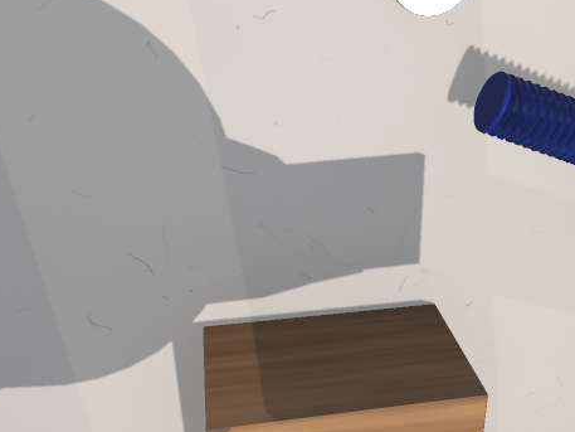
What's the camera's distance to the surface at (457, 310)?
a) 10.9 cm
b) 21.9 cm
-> b
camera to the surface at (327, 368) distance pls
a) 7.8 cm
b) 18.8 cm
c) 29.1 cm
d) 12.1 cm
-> b
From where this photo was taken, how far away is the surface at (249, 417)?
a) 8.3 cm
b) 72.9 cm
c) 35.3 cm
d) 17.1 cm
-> d
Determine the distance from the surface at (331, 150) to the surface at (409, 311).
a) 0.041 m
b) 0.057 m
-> b
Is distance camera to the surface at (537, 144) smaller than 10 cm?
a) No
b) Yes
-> a
